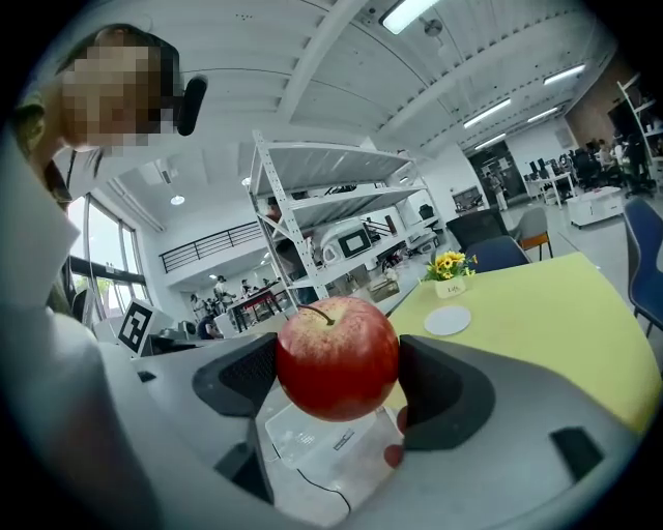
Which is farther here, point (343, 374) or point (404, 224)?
point (404, 224)

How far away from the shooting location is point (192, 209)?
4.65 metres

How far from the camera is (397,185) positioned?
2.25 metres

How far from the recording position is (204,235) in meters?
5.09

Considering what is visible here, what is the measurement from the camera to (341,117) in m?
1.86

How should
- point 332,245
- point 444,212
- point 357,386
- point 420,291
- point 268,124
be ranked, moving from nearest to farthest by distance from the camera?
point 357,386 → point 420,291 → point 332,245 → point 268,124 → point 444,212

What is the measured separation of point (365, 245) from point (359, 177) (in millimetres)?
1215

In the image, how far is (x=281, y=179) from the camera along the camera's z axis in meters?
1.20

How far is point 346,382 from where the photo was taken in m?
0.07

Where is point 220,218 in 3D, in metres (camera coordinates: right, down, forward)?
(-4.597, -1.652, 5.321)

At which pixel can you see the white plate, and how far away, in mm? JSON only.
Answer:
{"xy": [448, 320], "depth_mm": 429}

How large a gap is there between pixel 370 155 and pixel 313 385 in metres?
1.74

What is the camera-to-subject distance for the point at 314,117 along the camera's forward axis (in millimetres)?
1662

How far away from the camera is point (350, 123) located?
206.6cm

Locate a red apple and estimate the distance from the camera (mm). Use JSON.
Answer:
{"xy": [337, 357], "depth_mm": 68}

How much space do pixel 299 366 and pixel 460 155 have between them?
20.562ft

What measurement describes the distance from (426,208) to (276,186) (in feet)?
18.73

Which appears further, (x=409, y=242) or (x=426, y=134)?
(x=426, y=134)

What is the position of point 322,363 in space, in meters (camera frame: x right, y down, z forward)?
(-0.006, 0.050, 0.068)
